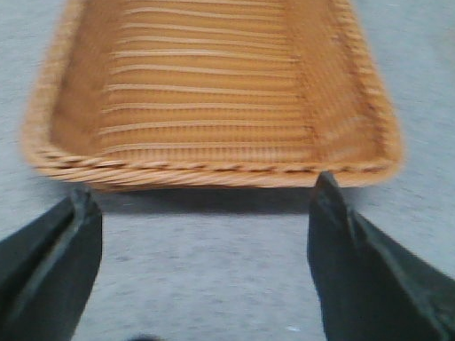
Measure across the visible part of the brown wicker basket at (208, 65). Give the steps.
Real size: about 24.1 cm
Edge pixels: (46, 61), (371, 61)
Size in the image = 371 - 46 = 325 px
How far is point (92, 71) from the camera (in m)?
0.351
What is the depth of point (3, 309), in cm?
6.9
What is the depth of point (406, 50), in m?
0.465
